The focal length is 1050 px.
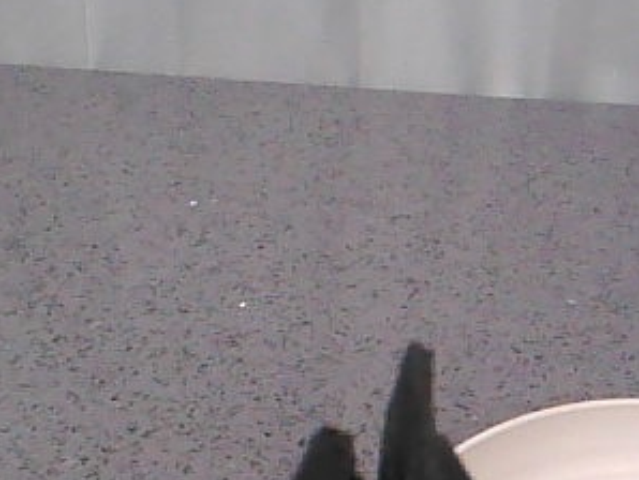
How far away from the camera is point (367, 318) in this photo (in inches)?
18.77

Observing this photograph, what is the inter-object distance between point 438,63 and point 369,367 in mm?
331

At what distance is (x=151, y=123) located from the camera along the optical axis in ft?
2.180

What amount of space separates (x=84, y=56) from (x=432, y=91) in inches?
9.36

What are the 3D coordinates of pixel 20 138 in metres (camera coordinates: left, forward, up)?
(0.175, 0.637, 0.060)

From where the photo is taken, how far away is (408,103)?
70.6cm

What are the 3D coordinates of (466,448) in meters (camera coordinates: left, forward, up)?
(-0.050, 0.353, -0.071)

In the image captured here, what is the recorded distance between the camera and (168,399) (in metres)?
0.424

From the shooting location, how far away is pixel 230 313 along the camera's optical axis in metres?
0.478

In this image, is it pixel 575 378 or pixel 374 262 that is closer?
pixel 575 378

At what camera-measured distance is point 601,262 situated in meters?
0.525

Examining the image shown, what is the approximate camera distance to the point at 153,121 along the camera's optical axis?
2.191 ft

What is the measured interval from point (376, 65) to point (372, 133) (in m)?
0.083

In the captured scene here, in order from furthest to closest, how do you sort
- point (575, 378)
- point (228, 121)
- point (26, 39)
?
point (26, 39) → point (228, 121) → point (575, 378)

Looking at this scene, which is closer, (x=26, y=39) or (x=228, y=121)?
(x=228, y=121)

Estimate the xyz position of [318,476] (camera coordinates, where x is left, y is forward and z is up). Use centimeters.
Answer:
(0.0, 10.8, -2.5)

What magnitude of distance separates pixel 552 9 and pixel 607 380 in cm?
33.3

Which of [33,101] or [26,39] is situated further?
[26,39]

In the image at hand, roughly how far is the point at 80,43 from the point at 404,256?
0.319m

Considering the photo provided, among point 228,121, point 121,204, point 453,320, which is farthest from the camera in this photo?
point 228,121

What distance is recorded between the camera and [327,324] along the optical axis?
47.3 centimetres

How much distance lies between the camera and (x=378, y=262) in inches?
20.50

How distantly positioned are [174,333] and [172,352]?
0.048 feet
